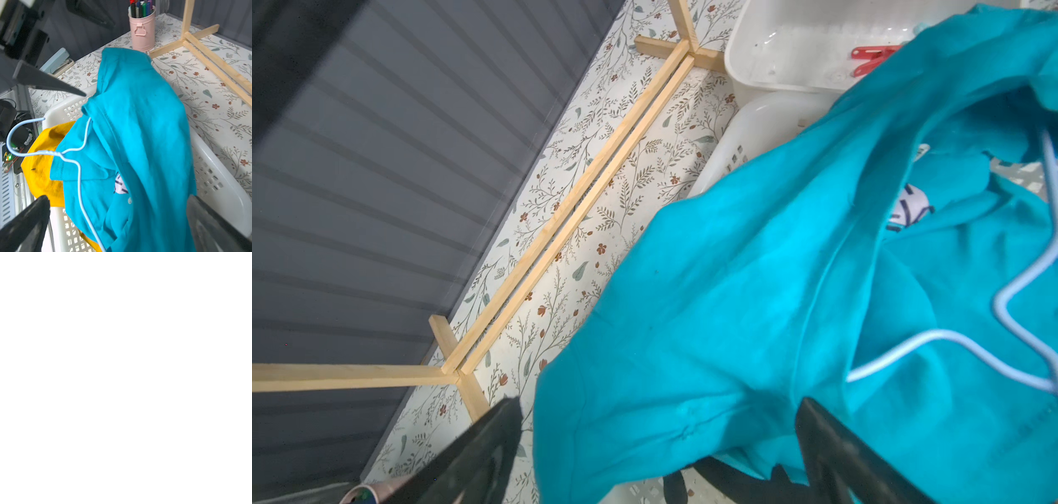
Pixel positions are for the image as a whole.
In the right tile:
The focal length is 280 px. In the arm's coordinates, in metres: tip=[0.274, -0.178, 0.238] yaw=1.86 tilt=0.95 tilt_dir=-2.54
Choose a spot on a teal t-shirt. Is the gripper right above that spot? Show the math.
Teal t-shirt: pixel (753, 284)
Where the gripper would land: (688, 405)
Error right in the picture ≈ 0.034 m
Error up in the picture ≈ 0.047 m
Picture right, in the arm's axes = (cos(yaw), sin(yaw)) = (cos(1.86), sin(1.86)) = (-0.285, 0.958)
Picture up, in the arm's axes = (-sin(yaw), cos(yaw)) = (-0.958, -0.285)
Move = error right * picture right + error up * picture up = 0.034 * (-0.285, 0.958) + 0.047 * (-0.958, -0.285) = (-0.055, 0.019) m
Target = tip + move = (0.274, -0.178) + (-0.055, 0.019) = (0.219, -0.159) m
Distance to move = sqrt((-0.055)^2 + 0.019^2) = 0.058 m
Lined up (within 0.02 m)? 0.058 >= 0.02, so no
